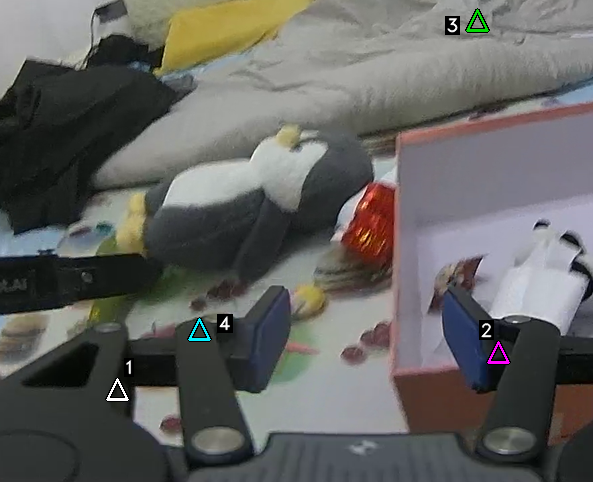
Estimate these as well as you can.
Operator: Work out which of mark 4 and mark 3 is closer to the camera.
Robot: mark 4
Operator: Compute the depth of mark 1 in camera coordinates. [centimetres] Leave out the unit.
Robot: 7.6
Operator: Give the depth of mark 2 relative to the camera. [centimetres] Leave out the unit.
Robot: 9.2
